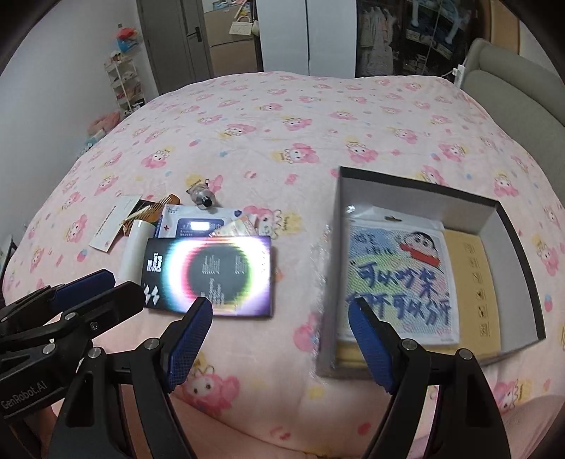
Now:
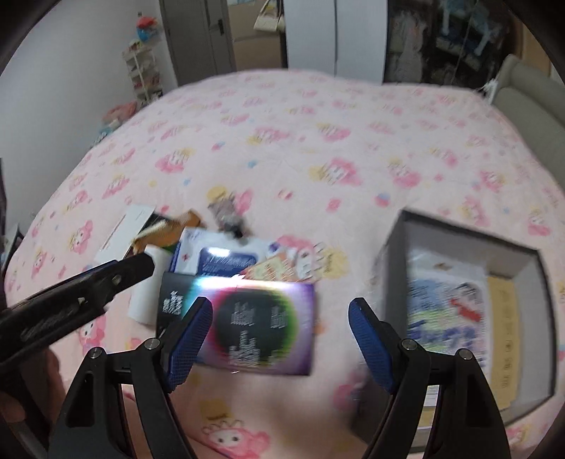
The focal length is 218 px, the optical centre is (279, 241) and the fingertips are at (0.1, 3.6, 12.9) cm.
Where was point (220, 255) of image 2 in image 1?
[194, 222]
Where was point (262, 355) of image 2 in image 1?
[227, 299]
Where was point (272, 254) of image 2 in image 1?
[237, 217]
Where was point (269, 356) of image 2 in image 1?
[233, 299]
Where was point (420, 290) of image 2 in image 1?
[367, 237]
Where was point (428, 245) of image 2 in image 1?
[373, 201]
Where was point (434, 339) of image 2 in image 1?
[388, 278]
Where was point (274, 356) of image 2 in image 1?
[238, 300]
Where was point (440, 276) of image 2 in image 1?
[389, 226]
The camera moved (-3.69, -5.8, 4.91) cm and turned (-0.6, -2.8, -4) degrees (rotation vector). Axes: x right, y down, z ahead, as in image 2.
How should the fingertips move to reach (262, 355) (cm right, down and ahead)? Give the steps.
Same point in image 1: (227, 299)
Lens distortion: too large to triangulate
Depth by eye ≈ 20.9 cm
Right of the camera ≈ -1.8 cm
Down from the camera ≈ 12.2 cm
Offset = (right, down, depth) − fingertips = (-1.8, 12.2, 20.9) − (0.1, 3.6, 12.9) = (-1.9, 8.6, 8.0) cm
Would the fingertips close on that exact spot? no
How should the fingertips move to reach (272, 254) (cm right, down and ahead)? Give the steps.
Same point in image 1: (237, 217)
Lens distortion: small
Corrected for the turn = (237, 217) rotated by (0.6, 2.8, 4) degrees = (250, 212)
Disparity in y = 212 − 254 = -42 px
Pixels from centre = 212 − 241 = -29 px
Depth = (focal length × move down − pixels from centre × move ahead) / disparity = (218 × (-5.8) − (-29) × 4.91) / (-42) = (-1264.4 − (-142.39)) / (-42) = -1122.01 / (-42) = 26.7 cm
Right of the camera = (x − centre x) × depth / focal length = (272 − 279) × 26.7 / 218 = -0.9 cm
Down from the camera = (y − centre y) × depth / focal length = (254 − 241) × 26.7 / 218 = 1.6 cm
Offset = (right, down, depth) − fingertips = (-0.9, 1.6, 26.7) − (0.1, 3.6, 12.9) = (-1.0, -2.0, 13.8) cm
Would the fingertips close on that exact spot? no
